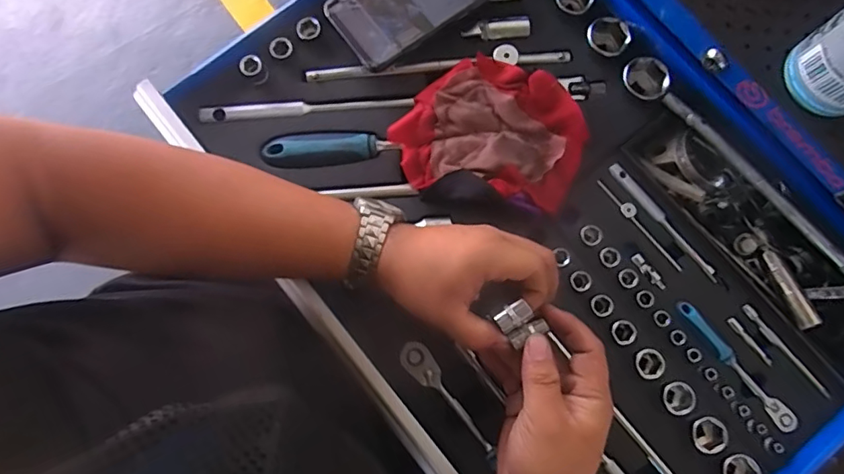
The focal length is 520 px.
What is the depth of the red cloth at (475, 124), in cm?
45.6
